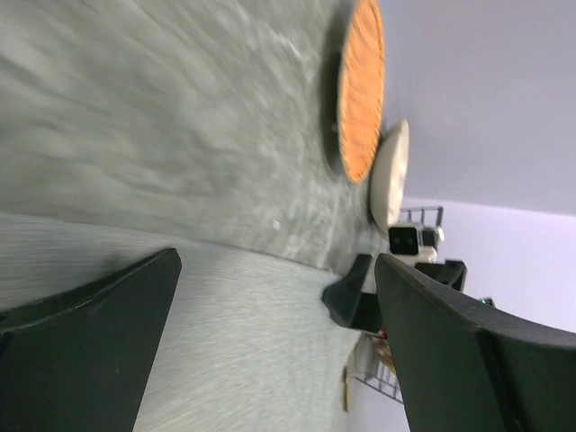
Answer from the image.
* **nearest pick (the spot at (351, 316), the spot at (158, 130)):** the spot at (158, 130)
* **the spot at (17, 202) distance from viewpoint:** 0.10 metres
* **the spot at (490, 349)-to-spot at (48, 247) depth gap:** 0.04 metres
* **the spot at (266, 296) depth (from camera):** 0.25 metres
* **true distance the spot at (348, 132) to the spot at (158, 130):** 0.25 metres
* **depth of the spot at (348, 132):** 0.36 metres
